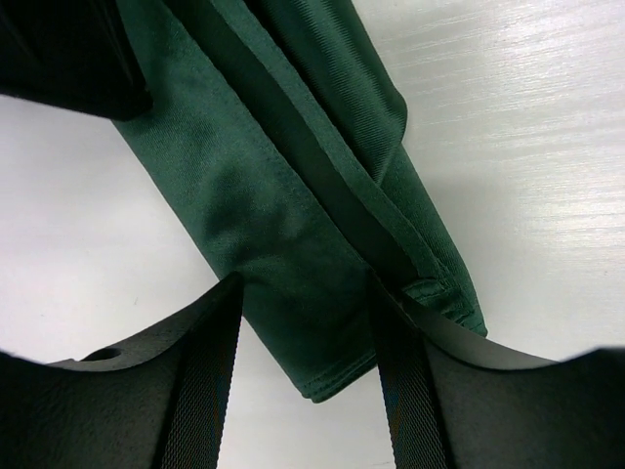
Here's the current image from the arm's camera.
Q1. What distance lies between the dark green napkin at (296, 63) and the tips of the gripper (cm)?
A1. 7.9

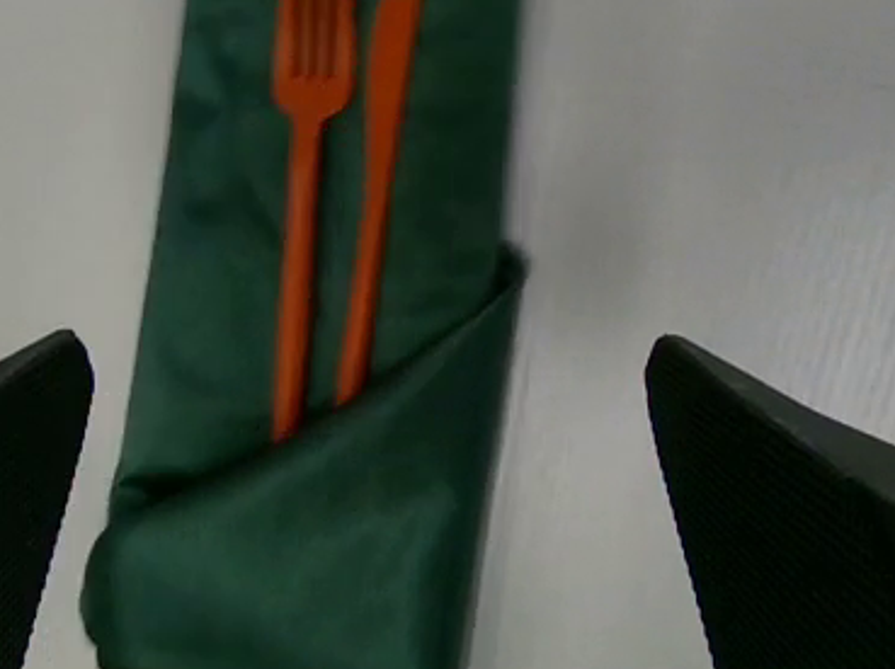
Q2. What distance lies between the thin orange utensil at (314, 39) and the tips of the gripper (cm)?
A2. 14.7

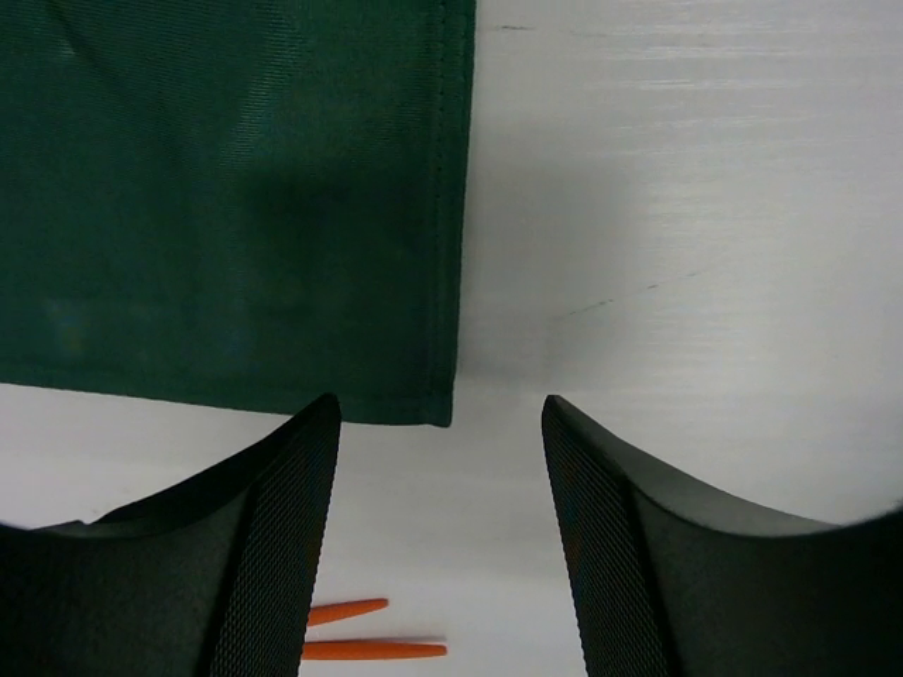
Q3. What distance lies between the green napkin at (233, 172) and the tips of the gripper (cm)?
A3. 7.8

